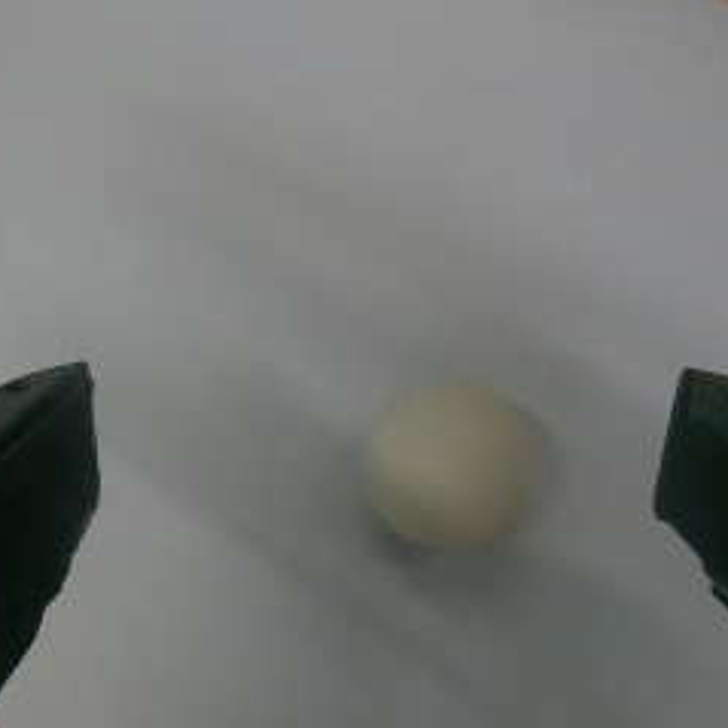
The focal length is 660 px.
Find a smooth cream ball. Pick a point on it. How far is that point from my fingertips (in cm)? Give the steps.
Where the fingertips would meet: pixel (362, 400), depth ≈ 11.2 cm
Smooth cream ball: pixel (446, 452), depth ≈ 14.1 cm
Forward = object depth - fingertip depth = 14.1 - 11.2 = 2.9 cm
Right of the fingertips ≈ 2.0 cm
Down from the fingertips ≈ 1.3 cm
Total distance = √(forward² + right² + down²) = √(2.9² + 2.0² + 1.3²) = 3.8 cm
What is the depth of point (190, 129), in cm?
21.7
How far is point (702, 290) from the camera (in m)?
0.190
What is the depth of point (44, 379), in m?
0.083
